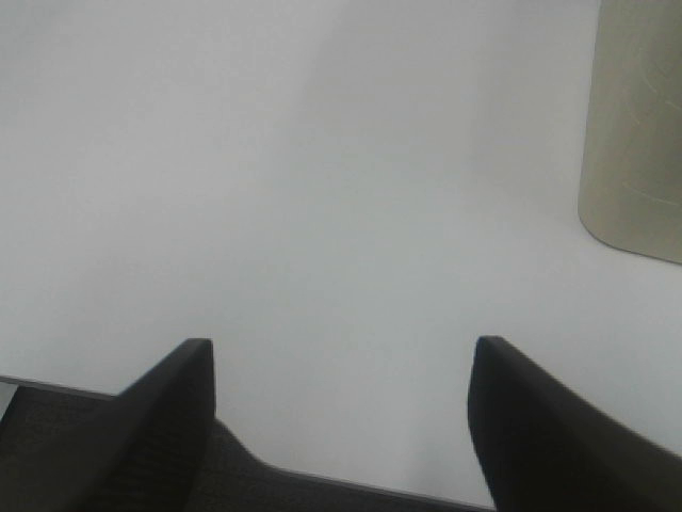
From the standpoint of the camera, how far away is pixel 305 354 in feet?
1.13

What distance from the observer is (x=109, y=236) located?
396 millimetres

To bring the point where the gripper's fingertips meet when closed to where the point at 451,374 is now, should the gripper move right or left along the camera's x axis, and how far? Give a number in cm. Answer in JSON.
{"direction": "right", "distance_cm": 6.9}

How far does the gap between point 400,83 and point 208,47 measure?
0.18 metres

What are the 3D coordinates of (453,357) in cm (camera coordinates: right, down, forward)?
(7.2, 7.7, 34.2)

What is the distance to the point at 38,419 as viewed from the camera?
328 millimetres

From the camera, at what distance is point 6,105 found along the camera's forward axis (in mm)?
471

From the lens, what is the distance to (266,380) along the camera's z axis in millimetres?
337

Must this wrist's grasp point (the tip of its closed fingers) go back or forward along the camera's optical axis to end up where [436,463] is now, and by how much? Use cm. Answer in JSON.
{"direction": "forward", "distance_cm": 18.9}

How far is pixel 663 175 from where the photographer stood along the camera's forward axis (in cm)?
30.7

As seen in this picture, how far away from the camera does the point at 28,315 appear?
36.5 cm

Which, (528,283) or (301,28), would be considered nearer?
(528,283)

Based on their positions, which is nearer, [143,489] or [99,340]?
[143,489]

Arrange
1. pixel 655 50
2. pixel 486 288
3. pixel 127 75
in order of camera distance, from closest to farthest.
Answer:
pixel 655 50 → pixel 486 288 → pixel 127 75

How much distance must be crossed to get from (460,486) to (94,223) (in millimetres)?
310

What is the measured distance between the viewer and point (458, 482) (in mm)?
304

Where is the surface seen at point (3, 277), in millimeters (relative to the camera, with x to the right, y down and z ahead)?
(-238, 28, 380)

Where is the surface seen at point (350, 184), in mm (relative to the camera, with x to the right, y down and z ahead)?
(7, -42, 417)

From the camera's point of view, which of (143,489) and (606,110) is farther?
(606,110)

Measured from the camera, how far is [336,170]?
16.74 inches

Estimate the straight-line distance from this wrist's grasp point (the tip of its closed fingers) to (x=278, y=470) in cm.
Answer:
21.8

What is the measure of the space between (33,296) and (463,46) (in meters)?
0.41

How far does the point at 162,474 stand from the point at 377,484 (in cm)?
24.3

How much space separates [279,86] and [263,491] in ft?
1.07

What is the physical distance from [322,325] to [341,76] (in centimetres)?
24.0

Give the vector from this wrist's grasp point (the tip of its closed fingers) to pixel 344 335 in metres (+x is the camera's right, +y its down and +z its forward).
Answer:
(0.002, 0.033, 0.231)

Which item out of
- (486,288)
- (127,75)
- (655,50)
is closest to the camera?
(655,50)
